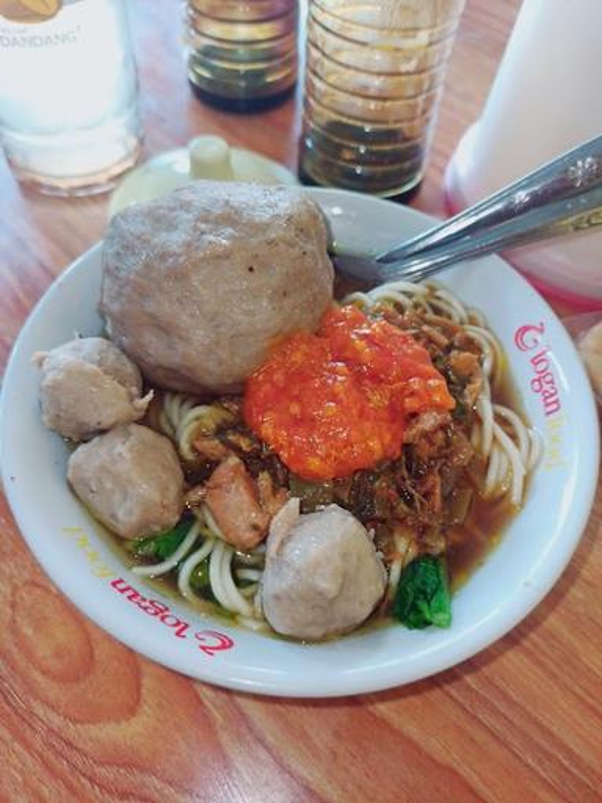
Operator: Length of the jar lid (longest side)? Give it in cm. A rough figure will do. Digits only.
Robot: 7
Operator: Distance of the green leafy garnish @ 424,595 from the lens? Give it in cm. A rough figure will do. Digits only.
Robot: 35
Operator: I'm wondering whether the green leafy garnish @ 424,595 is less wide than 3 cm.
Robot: yes
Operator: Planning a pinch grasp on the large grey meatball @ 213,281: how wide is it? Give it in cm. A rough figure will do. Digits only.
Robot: 8
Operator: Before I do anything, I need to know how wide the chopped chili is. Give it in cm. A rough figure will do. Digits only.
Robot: 6
